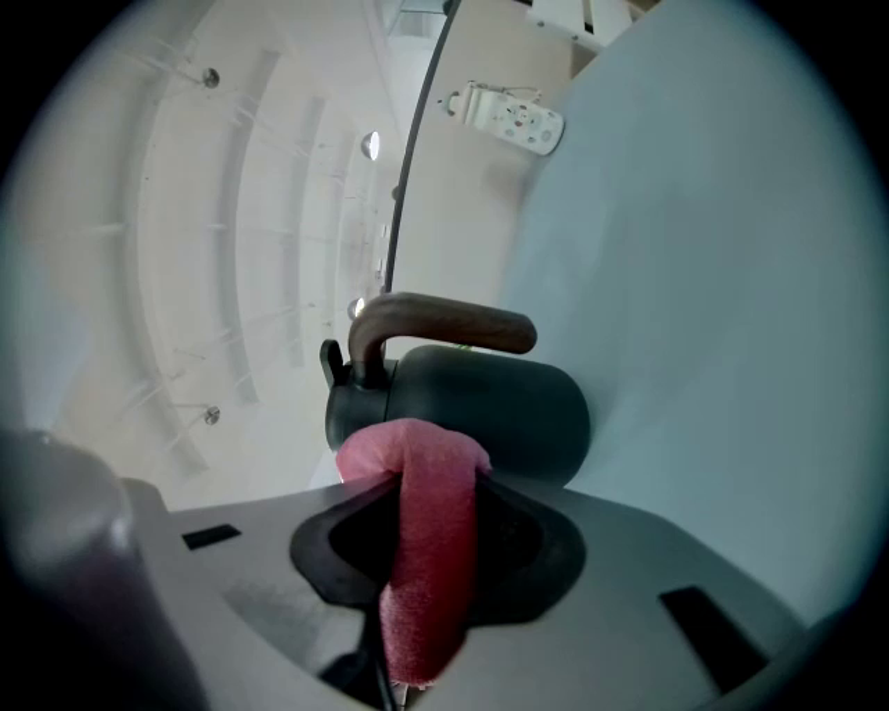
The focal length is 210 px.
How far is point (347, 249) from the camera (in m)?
4.43
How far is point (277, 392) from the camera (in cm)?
320.6
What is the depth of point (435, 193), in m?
0.35
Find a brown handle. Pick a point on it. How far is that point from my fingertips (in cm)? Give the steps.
Where the fingertips would meet: at (431, 459), depth ≈ 10.7 cm
Brown handle: at (446, 321), depth ≈ 10.9 cm
Forward = object depth - fingertip depth = 10.9 - 10.7 = 0.2 cm
Right of the fingertips ≈ 0.8 cm
Down from the fingertips ≈ -7.4 cm
Distance = √(forward² + right² + down²) = √(0.2² + 0.8² + (-7.4)²) = 7.4 cm
